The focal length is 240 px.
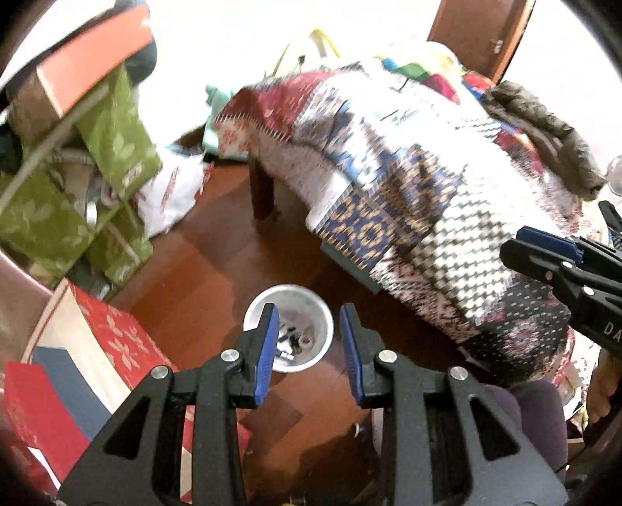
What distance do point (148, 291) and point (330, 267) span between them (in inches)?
23.87

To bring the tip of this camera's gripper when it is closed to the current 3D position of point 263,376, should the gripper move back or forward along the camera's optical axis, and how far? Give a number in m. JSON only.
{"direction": "back", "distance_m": 0.051}

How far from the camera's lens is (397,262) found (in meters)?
0.41

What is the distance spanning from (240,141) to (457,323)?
603 millimetres

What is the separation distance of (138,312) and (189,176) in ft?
1.60

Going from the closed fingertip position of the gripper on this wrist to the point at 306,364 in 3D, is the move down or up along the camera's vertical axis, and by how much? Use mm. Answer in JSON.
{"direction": "down", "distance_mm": 195}

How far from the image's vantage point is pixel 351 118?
0.33m

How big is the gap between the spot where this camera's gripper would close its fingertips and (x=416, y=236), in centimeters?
30.6

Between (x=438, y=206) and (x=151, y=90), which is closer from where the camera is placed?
(x=438, y=206)

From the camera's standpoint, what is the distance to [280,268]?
2.433 feet

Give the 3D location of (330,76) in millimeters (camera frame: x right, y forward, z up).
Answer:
(38, 375, 340)

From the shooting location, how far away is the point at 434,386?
0.214 feet

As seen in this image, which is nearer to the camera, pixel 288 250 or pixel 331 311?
pixel 331 311

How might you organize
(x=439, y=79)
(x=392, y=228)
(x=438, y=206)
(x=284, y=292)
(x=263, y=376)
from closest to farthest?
(x=263, y=376) → (x=438, y=206) → (x=392, y=228) → (x=284, y=292) → (x=439, y=79)

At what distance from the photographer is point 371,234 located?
40.4 centimetres

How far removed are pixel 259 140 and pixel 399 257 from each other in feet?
1.20

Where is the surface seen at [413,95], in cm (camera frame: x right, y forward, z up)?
(34.7, 62.7, 52.2)

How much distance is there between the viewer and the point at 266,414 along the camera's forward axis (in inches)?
21.08

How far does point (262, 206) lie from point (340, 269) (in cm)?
31.8

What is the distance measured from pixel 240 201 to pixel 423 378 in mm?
859

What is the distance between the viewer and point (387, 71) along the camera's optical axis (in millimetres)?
643

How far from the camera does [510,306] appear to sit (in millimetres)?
322

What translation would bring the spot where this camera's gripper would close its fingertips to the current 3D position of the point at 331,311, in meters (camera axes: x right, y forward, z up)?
(0.060, 0.565, -0.148)

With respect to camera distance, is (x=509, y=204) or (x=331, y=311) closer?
(x=509, y=204)

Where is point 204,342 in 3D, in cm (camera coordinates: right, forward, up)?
(-30.6, 60.4, -26.4)

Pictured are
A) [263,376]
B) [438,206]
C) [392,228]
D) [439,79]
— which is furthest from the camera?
[439,79]

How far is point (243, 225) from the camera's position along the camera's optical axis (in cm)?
79.5
